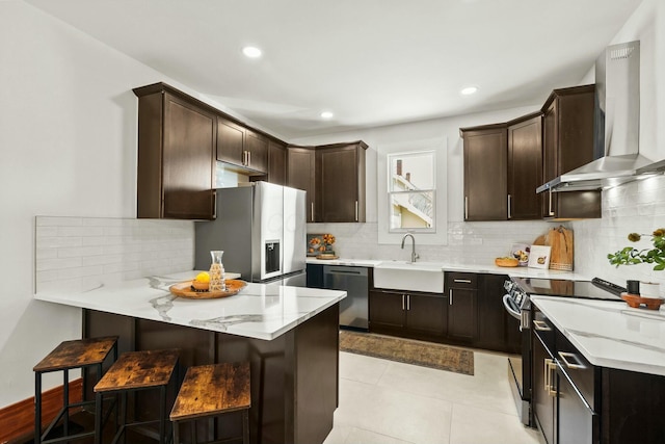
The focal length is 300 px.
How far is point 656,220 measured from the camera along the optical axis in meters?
1.79

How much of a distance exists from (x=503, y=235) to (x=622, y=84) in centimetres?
193

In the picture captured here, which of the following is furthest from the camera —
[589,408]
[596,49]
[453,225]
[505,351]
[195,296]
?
[453,225]

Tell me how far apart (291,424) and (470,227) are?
10.5ft

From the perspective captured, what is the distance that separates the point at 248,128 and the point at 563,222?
3722 millimetres

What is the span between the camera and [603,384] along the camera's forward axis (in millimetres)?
1063

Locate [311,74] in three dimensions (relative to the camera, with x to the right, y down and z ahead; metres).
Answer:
(-0.21, -1.43, 2.88)

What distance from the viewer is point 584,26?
218cm

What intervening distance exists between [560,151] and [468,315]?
6.12ft

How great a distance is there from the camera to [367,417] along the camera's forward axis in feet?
6.97

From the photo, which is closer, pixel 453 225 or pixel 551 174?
pixel 551 174

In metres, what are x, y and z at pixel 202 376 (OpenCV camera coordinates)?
(-0.62, 0.74, 1.42)

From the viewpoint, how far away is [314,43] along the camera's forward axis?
2.39 m

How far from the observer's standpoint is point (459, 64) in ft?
8.88

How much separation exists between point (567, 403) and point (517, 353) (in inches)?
78.6

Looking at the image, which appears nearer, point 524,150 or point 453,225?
point 524,150

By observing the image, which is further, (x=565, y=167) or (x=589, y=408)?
(x=565, y=167)

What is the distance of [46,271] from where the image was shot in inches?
80.4

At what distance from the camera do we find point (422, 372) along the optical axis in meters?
2.76

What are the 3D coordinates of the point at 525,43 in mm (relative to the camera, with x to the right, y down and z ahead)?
(1536, -1424, 2371)

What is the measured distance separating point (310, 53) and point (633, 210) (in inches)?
105

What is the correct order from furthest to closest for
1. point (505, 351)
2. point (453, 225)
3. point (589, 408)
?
point (453, 225) → point (505, 351) → point (589, 408)

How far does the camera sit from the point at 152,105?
2.57 metres
